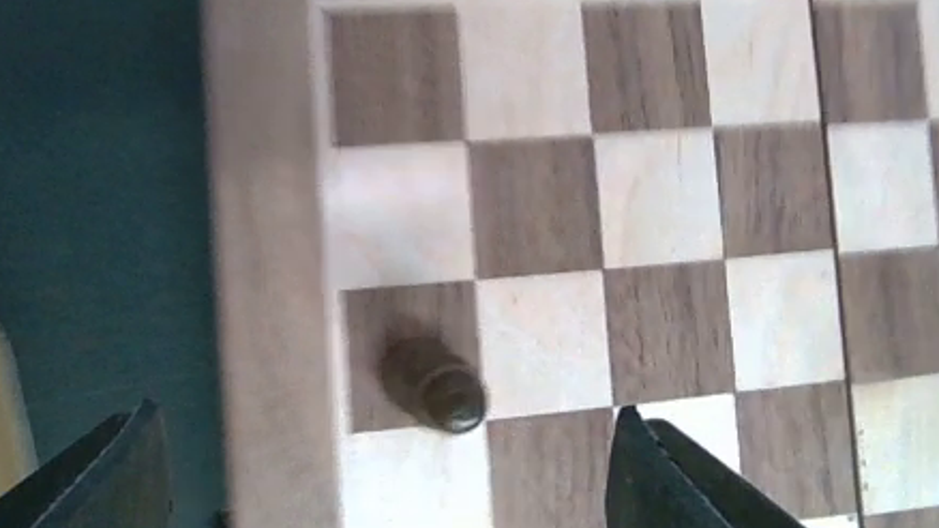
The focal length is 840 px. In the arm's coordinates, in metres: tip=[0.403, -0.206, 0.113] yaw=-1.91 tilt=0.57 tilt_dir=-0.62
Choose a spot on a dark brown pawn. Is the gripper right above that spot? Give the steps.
Dark brown pawn: at (434, 385)
Going straight down, the gripper lands at: (324, 363)
Offset right in the picture ≈ 0.016 m
Offset up in the picture ≈ 0.000 m
Picture right, in the arm's axes = (cos(yaw), sin(yaw)) = (cos(-1.91), sin(-1.91)) = (-0.333, -0.943)
Picture up, in the arm's axes = (-sin(yaw), cos(yaw)) = (0.943, -0.333)
Move = offset right × picture right + offset up × picture up = 0.016 × (-0.333, -0.943) + 0.000 × (0.943, -0.333) = (-0.005, -0.015) m
New position = tip + move = (0.403, -0.206) + (-0.005, -0.015) = (0.398, -0.221) m
Length of the move = √((-0.005)² + (-0.015)²) = 0.016 m
Lined up (within 0.02 m)? 0.016 < 0.02, so yes
